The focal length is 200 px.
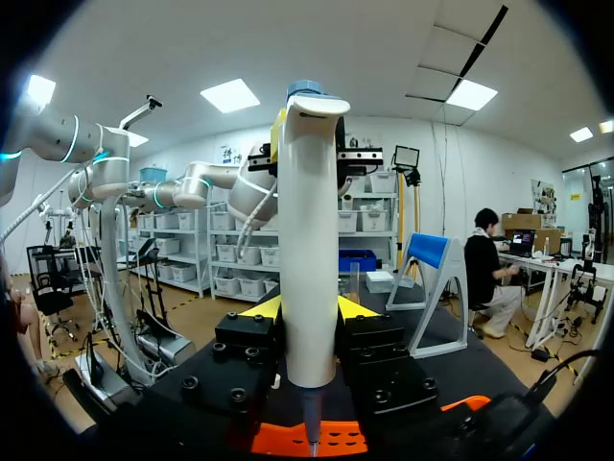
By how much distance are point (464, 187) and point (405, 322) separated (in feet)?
9.420

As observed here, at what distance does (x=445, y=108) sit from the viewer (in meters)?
2.007

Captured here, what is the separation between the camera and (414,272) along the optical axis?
2117mm

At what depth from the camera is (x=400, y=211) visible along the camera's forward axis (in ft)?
6.312

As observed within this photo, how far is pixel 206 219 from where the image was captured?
9.207 ft

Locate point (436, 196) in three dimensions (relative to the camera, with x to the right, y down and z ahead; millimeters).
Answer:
(1761, -392, 2445)

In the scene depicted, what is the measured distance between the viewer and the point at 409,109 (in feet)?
7.396

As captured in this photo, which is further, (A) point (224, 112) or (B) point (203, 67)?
(A) point (224, 112)

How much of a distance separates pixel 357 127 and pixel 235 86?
1755 millimetres

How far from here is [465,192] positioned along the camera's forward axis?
2.363 m

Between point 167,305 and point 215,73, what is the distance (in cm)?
283.4

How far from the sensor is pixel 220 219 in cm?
242.6

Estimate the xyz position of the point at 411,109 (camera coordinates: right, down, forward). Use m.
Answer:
(1.410, -1.607, 2.268)

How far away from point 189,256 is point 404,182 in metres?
3.376

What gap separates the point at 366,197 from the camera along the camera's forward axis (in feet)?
6.894

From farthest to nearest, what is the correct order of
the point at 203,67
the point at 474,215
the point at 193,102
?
1. the point at 474,215
2. the point at 193,102
3. the point at 203,67

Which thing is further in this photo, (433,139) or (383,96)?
(433,139)
